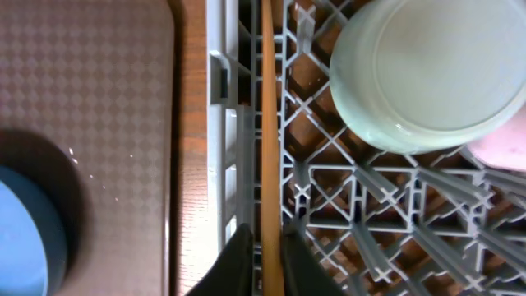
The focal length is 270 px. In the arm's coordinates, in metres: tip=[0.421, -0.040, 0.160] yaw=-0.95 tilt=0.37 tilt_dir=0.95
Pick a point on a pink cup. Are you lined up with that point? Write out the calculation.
Pink cup: at (501, 156)
Spot straight below the gripper: (282, 171)
Gap right in the picture ≈ 0.153 m
Gap up in the picture ≈ 0.022 m
Picture right, in the arm's axes = (cos(yaw), sin(yaw)) = (cos(-0.95), sin(-0.95)) = (0.582, -0.813)
Picture up, in the arm's axes = (-sin(yaw), cos(yaw)) = (0.813, 0.582)
Move = gap right · picture right + gap up · picture up = 0.153 · (0.582, -0.813) + 0.022 · (0.813, 0.582) = (0.107, -0.112) m
New position = tip + move = (0.421, -0.040) + (0.107, -0.112) = (0.528, -0.152) m
Distance to move = √(0.107² + (-0.112)²) = 0.155 m
Lined up (within 0.02 m)? 0.155 ≥ 0.02, so no
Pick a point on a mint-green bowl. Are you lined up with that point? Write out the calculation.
Mint-green bowl: at (436, 66)
Spot straight below the gripper: (282, 171)
Gap right in the picture ≈ 0.087 m
Gap up in the picture ≈ 0.075 m
Picture right, in the arm's axes = (cos(yaw), sin(yaw)) = (cos(-0.95), sin(-0.95)) = (0.582, -0.813)
Picture up, in the arm's axes = (-sin(yaw), cos(yaw)) = (0.813, 0.582)
Move = gap right · picture right + gap up · picture up = 0.087 · (0.582, -0.813) + 0.075 · (0.813, 0.582) = (0.112, -0.027) m
New position = tip + move = (0.421, -0.040) + (0.112, -0.027) = (0.533, -0.067) m
Distance to move = √(0.112² + (-0.027)²) = 0.115 m
Lined up (within 0.02 m)? 0.115 ≥ 0.02, so no
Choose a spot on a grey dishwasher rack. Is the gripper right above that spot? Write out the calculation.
Grey dishwasher rack: at (218, 123)
Spot straight below the gripper: (282, 171)
Gap right in the picture ≈ -0.037 m
Gap up in the picture ≈ 0.043 m
Picture right, in the arm's axes = (cos(yaw), sin(yaw)) = (cos(-0.95), sin(-0.95)) = (0.582, -0.813)
Picture up, in the arm's axes = (-sin(yaw), cos(yaw)) = (0.813, 0.582)
Move = gap right · picture right + gap up · picture up = -0.037 · (0.582, -0.813) + 0.043 · (0.813, 0.582) = (0.013, 0.055) m
New position = tip + move = (0.421, -0.040) + (0.013, 0.055) = (0.434, 0.015) m
Distance to move = √(0.013² + 0.055²) = 0.057 m
Lined up (within 0.02 m)? 0.057 ≥ 0.02, so no
